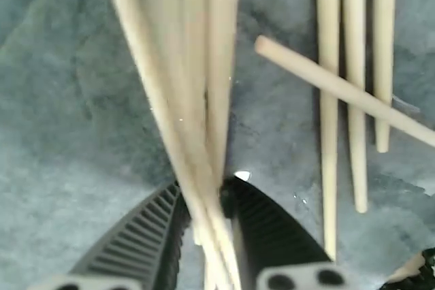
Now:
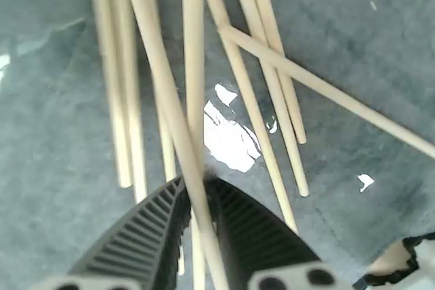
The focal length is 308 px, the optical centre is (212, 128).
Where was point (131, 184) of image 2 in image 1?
hidden
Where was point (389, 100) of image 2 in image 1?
out of view
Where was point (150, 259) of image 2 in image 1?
on the gripper
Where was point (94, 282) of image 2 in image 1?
on the gripper
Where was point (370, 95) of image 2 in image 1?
out of view
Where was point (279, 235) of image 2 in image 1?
on the gripper
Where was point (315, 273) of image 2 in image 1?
on the gripper
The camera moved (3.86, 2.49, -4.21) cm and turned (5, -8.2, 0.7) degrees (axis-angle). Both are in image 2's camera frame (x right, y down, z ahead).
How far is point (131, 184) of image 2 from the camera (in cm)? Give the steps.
Same point in image 1: hidden, so can't triangulate
Estimated depth ≈ 15.7 cm
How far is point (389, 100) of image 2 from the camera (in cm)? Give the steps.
Same point in image 1: out of view, so can't triangulate
Estimated depth ≈ 15.5 cm
